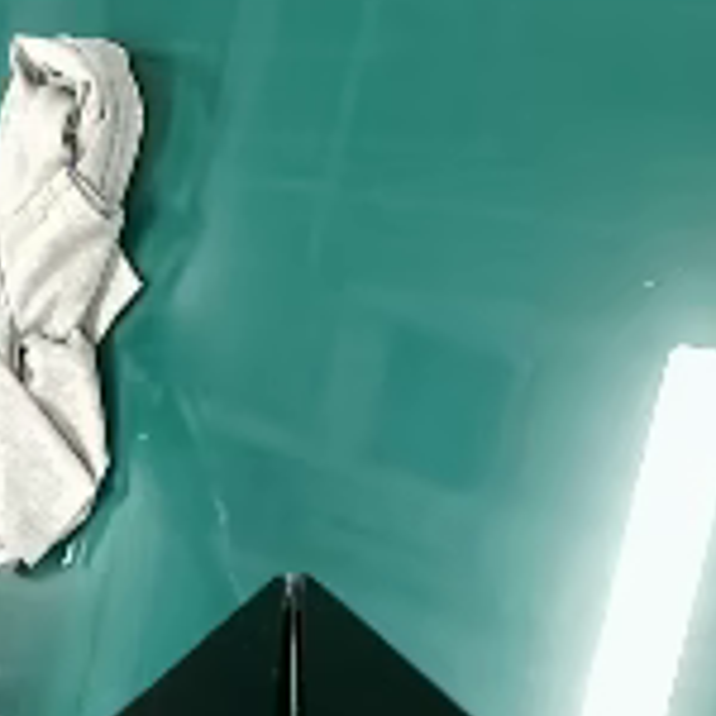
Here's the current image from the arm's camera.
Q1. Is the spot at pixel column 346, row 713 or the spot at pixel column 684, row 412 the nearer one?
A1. the spot at pixel column 346, row 713

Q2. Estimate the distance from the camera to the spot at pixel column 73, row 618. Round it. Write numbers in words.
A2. seventy-two centimetres

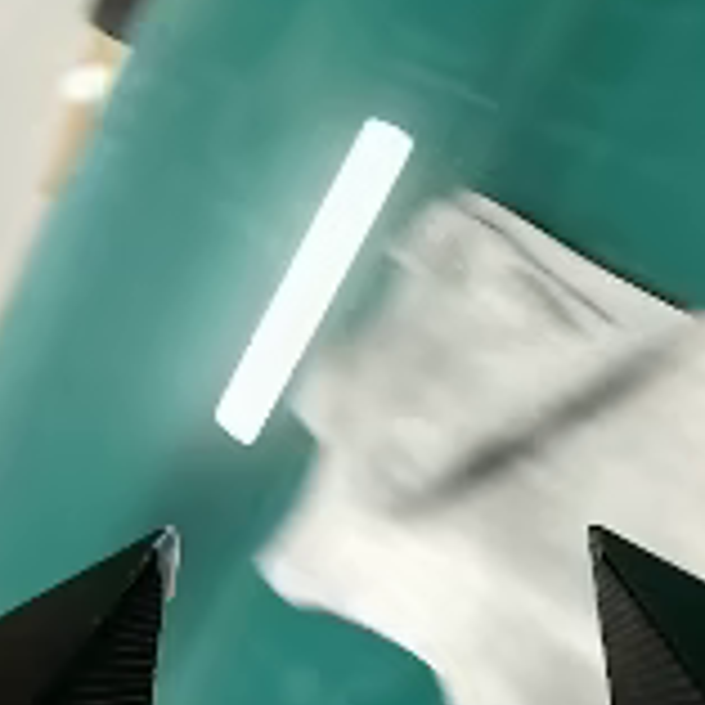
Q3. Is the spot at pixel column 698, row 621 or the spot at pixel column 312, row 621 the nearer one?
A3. the spot at pixel column 698, row 621

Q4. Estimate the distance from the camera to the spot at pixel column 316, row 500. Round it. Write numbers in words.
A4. forty-seven centimetres

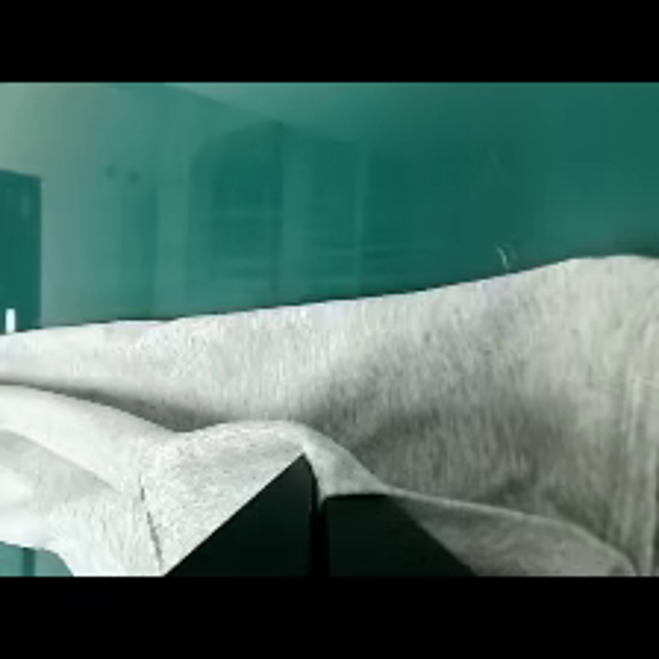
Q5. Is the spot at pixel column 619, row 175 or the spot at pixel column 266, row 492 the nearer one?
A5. the spot at pixel column 266, row 492

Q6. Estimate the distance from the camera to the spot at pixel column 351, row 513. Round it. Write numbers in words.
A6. thirteen centimetres

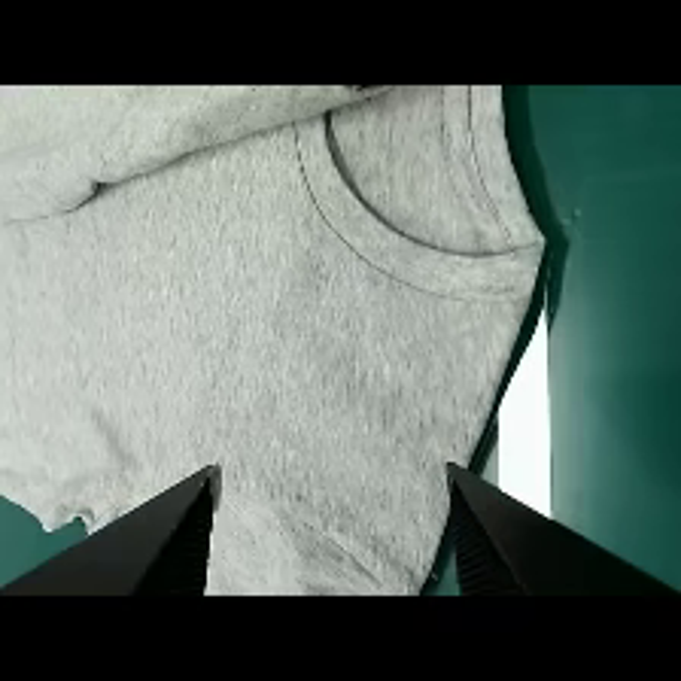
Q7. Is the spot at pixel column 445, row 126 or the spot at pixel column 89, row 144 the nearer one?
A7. the spot at pixel column 445, row 126

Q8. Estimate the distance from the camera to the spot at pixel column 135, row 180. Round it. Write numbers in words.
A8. thirty-five centimetres

